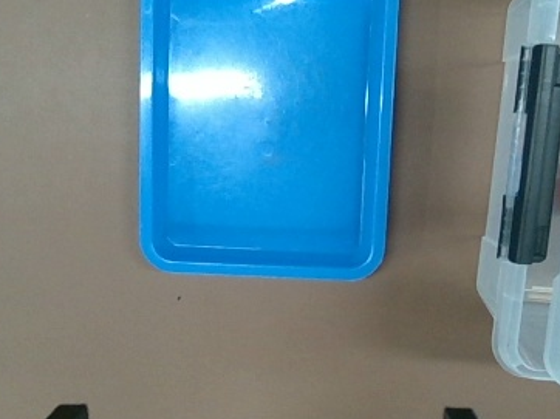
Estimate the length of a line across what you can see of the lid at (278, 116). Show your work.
Physical size ≈ 26.1 cm
Endpoints: (142, 110), (390, 121)
Size in pixels = √((390 − 142)² + (121 − 110)²) = 248 px
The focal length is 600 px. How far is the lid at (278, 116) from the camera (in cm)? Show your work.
Depth = focal length × physical size ÷ size in pixels = 600 × 26.1 ÷ 248 = 63.1 cm
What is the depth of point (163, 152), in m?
0.653
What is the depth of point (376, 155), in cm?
63.3
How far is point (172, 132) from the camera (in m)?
0.656
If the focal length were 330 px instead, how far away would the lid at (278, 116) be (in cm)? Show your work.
Depth = focal length × physical size ÷ size in pixels = 330 × 26.1 ÷ 248 = 34.7 cm
